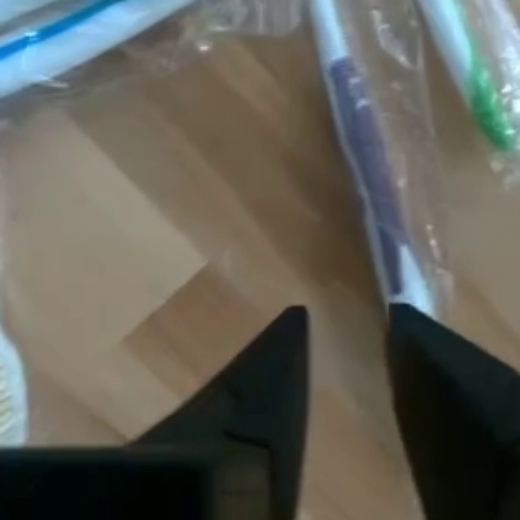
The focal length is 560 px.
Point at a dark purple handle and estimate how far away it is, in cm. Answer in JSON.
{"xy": [358, 126], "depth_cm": 13.3}
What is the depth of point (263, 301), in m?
0.14
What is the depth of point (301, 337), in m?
0.09
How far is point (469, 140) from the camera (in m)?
0.14
